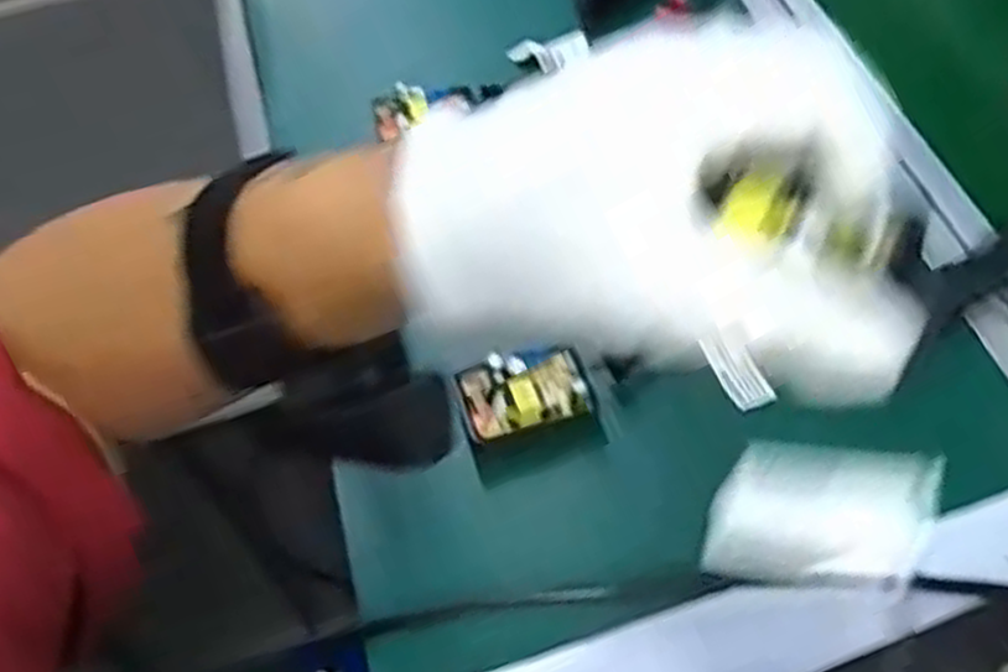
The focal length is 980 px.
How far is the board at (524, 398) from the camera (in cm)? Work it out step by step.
Edge pixels: (463, 415), (588, 377)
Actual size ≈ 5.7 cm
Size in the image = √((588 - 463)² + (415 - 377)²) = 131 px
Depth = focal length × actual size / size in the image = 980 × 5.7 / 131 = 42.6 cm
